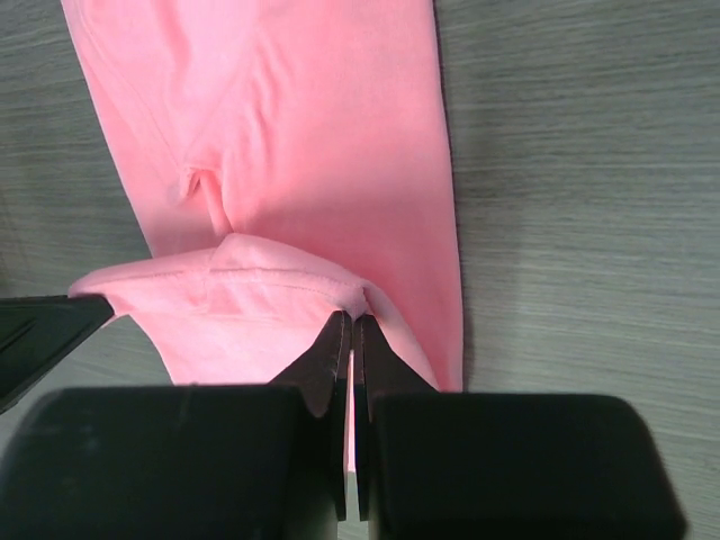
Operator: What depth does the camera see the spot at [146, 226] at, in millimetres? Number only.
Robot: 287
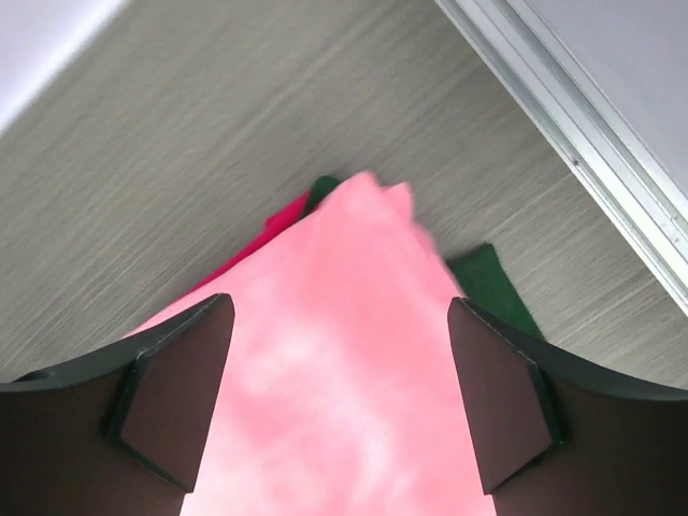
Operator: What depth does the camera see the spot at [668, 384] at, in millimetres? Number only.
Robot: 283
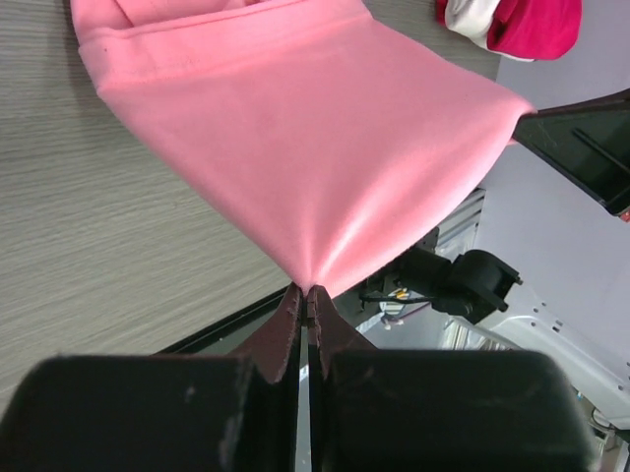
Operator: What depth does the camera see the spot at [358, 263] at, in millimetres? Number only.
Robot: 155
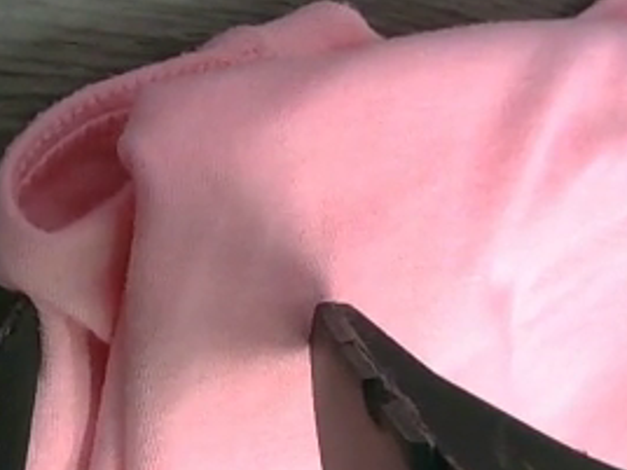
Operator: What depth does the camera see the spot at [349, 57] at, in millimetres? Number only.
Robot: 148
